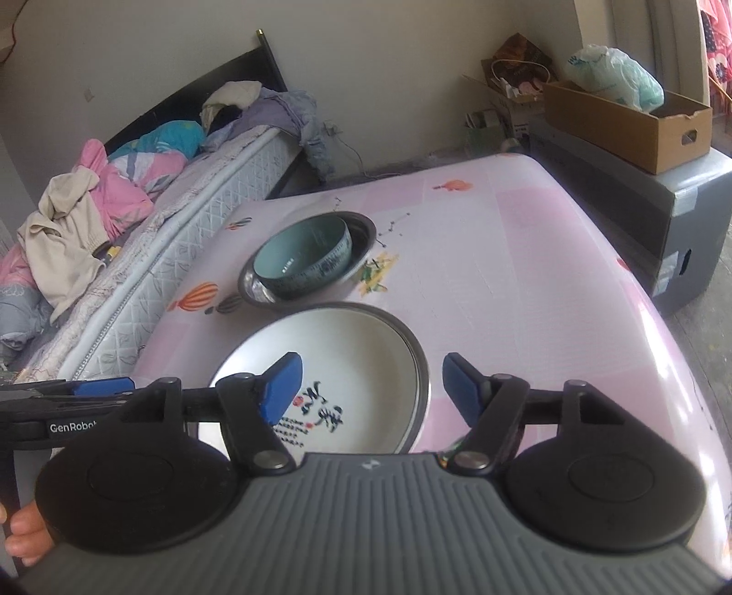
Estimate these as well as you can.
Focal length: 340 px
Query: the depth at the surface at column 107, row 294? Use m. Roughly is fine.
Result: 0.58
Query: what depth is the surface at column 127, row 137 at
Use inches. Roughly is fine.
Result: 69
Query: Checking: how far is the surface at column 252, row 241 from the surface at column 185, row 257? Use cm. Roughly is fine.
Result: 42
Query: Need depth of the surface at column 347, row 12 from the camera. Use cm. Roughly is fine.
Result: 133
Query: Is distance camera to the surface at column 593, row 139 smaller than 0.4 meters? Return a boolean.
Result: false
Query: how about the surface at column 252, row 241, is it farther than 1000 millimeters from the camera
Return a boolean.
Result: false
